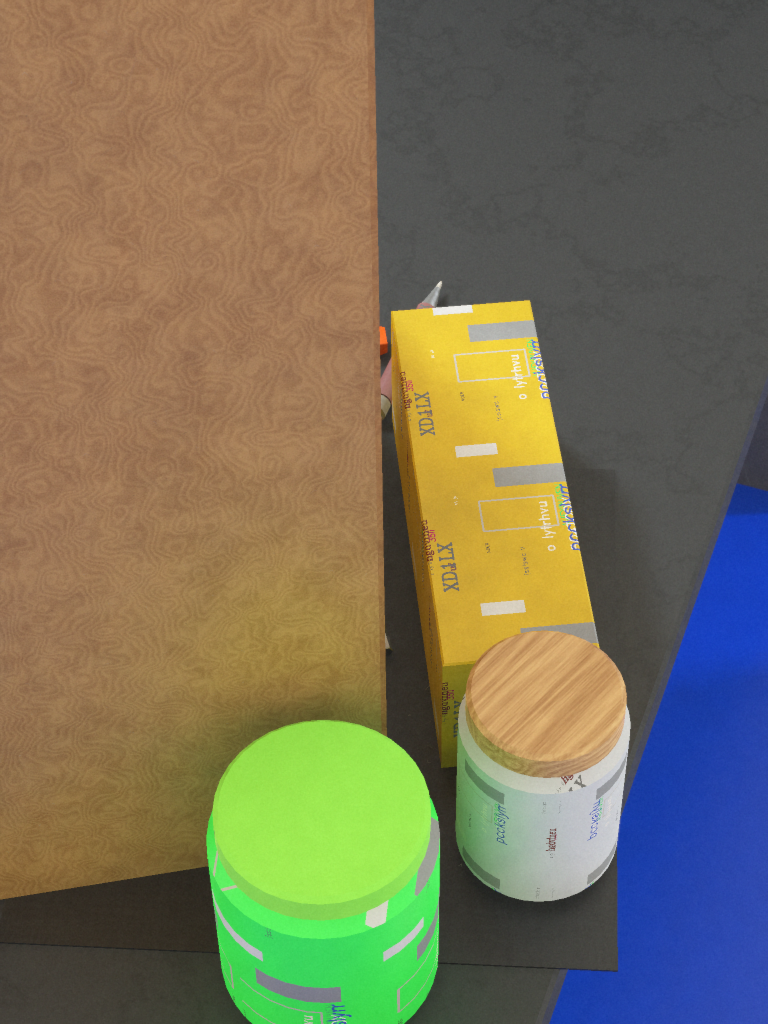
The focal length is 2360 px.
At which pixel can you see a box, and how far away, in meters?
(481, 492), 1.003 meters

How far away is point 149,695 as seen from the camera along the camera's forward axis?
875mm

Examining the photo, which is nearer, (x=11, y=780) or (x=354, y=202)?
(x=354, y=202)

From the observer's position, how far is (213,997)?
3.060 ft

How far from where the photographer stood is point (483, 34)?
131.9 cm

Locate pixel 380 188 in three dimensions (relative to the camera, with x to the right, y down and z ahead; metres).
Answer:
(-0.002, -0.170, 1.238)

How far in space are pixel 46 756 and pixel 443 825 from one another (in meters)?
0.18

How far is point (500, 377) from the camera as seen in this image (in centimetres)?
104.6

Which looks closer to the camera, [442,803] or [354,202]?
[354,202]

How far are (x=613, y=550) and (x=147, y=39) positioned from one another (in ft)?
1.59

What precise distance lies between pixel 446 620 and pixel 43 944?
208 millimetres

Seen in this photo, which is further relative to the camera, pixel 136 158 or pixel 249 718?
pixel 249 718

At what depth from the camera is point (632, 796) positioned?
1.88 meters

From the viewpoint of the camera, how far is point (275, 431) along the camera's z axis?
0.78 meters

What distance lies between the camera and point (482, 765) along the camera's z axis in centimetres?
89.9

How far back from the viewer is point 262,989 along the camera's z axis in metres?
0.89

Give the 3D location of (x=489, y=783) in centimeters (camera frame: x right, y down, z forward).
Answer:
(4.0, 10.4, 90.1)

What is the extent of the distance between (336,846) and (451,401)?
0.849 ft
